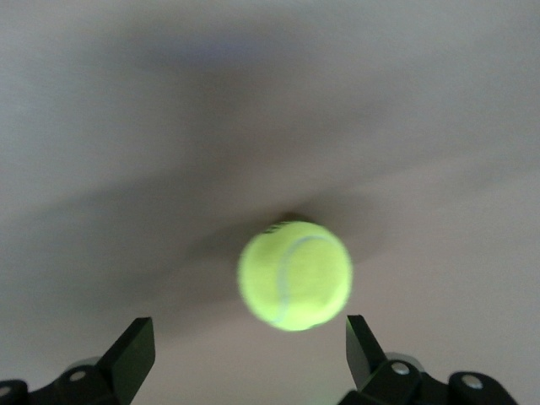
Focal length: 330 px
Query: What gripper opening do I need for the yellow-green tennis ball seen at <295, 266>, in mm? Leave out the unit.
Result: 71
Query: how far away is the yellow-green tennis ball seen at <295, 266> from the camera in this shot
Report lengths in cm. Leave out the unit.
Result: 18.5
